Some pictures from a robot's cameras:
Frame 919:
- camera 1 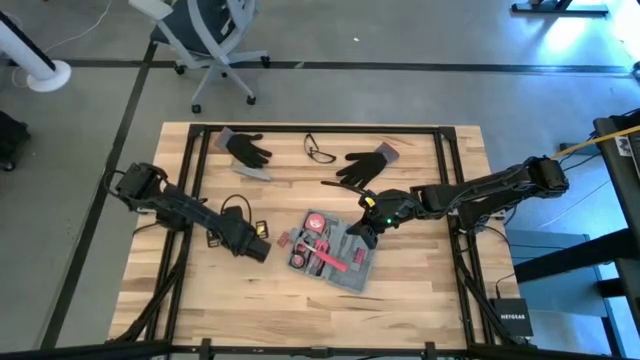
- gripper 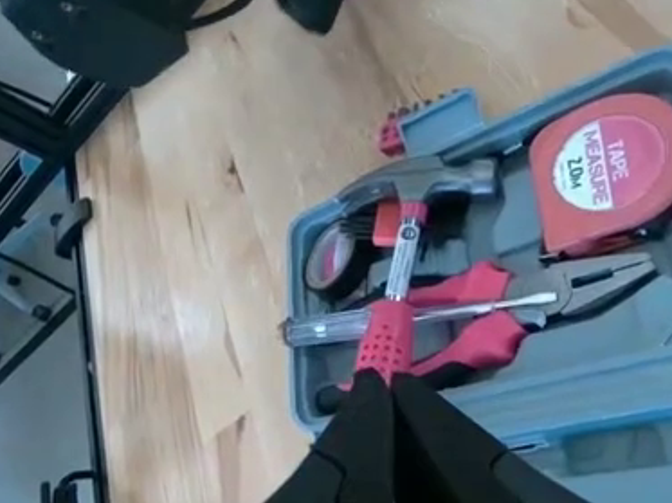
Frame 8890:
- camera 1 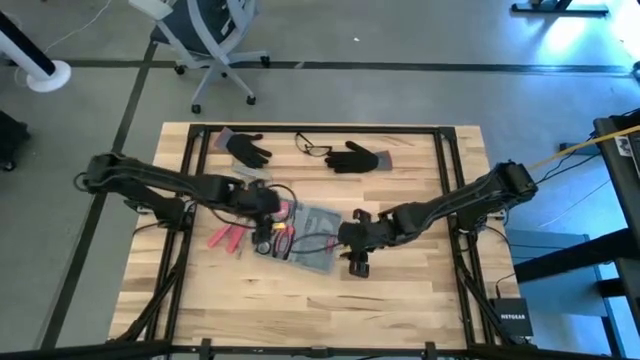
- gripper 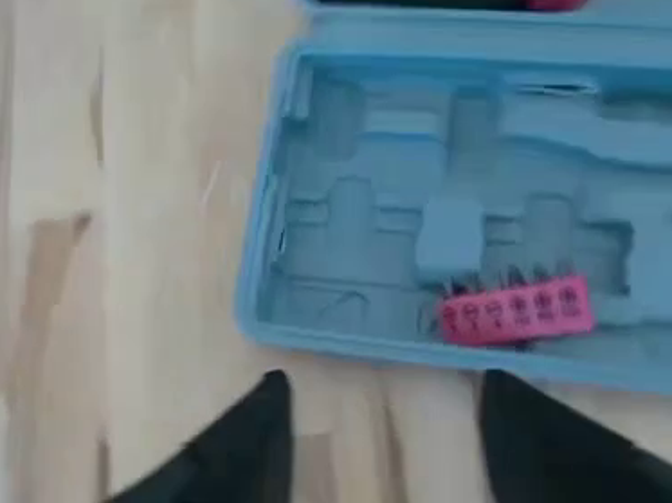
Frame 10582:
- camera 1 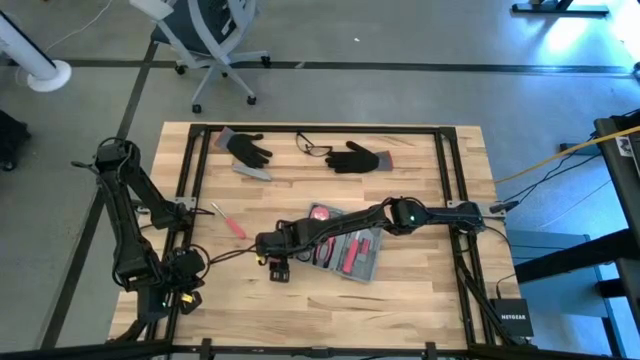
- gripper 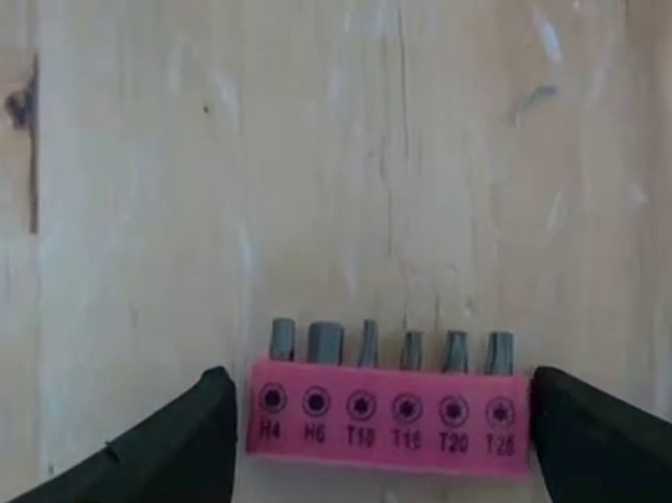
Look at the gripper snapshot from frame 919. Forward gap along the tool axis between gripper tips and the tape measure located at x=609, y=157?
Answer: 13.6 cm
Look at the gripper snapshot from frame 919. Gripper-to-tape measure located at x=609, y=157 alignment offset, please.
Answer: right by 9.4 cm, up by 3.2 cm
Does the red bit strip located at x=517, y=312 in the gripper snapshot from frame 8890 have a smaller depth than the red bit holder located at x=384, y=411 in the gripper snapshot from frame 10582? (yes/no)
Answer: no
